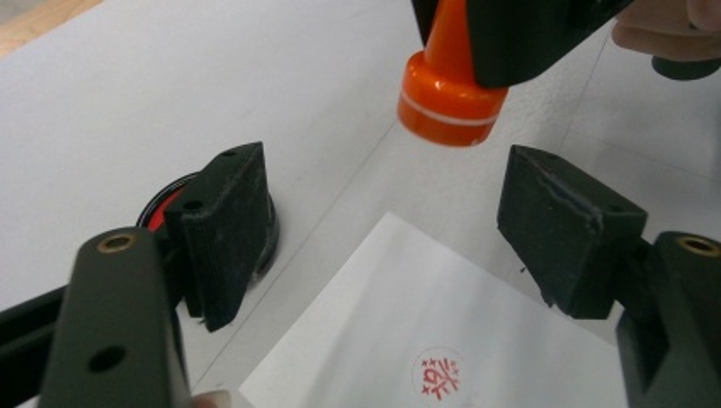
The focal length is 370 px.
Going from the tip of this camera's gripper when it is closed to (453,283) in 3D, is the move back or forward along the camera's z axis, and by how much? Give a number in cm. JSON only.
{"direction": "forward", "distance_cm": 6.2}

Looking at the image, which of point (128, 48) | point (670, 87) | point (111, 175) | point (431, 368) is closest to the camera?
point (431, 368)

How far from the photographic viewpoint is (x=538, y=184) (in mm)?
94

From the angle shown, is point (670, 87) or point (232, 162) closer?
point (232, 162)

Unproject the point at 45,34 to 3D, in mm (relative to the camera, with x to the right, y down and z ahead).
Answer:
(-257, -138, 299)

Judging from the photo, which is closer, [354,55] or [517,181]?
[517,181]

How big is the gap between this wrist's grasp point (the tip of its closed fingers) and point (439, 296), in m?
0.080

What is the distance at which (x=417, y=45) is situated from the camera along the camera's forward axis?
26.9 cm

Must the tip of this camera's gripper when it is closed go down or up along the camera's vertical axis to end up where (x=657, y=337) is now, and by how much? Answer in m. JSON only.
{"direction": "down", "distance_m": 0.028}

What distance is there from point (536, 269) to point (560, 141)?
147mm

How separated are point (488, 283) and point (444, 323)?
2.9cm

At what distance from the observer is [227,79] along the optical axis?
0.257 m

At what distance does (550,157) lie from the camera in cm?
10.0

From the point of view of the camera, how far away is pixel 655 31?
0.138 meters

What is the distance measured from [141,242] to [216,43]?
25.5cm

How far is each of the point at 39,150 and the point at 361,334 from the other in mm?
229

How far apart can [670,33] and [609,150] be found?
8.6cm

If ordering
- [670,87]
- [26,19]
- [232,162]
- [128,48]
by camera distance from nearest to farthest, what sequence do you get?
[232,162] < [670,87] < [128,48] < [26,19]

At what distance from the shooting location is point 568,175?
90 mm

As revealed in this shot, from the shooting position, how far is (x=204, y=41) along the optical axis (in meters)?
0.283

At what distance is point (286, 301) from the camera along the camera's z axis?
0.550 ft

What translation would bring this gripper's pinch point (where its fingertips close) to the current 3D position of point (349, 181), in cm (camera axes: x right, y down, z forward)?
(-1.1, -0.8, 9.6)

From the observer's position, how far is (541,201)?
92 millimetres

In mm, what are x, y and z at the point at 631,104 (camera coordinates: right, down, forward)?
(169, -62, 228)

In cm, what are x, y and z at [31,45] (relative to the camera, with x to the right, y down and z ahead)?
(-26.1, -12.6, 29.1)

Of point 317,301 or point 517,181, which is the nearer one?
point 517,181

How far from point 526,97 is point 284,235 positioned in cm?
17.3
